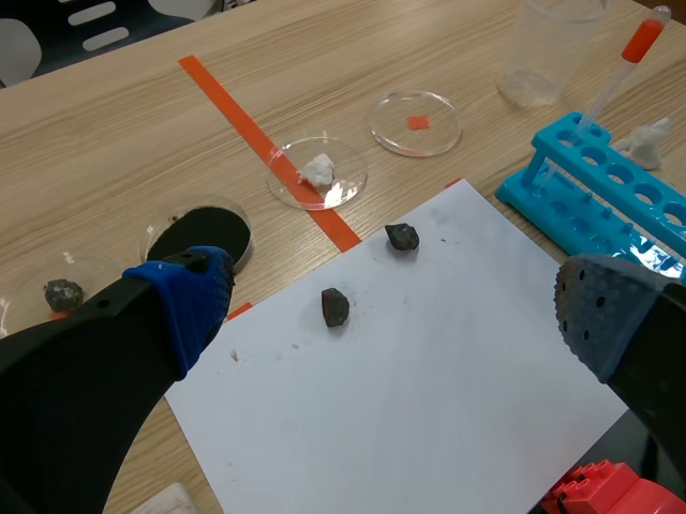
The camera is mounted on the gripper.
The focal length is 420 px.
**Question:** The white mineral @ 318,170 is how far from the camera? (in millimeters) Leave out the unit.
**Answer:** 369

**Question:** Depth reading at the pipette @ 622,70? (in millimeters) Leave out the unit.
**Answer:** 264

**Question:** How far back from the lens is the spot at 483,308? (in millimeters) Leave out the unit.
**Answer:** 316

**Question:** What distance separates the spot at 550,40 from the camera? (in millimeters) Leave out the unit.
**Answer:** 386

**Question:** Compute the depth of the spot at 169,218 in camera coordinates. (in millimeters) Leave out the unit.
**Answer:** 356

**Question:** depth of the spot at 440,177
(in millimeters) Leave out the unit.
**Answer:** 387

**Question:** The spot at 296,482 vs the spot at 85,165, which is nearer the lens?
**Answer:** spot at 296,482

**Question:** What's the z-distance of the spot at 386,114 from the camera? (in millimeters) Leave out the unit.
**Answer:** 431

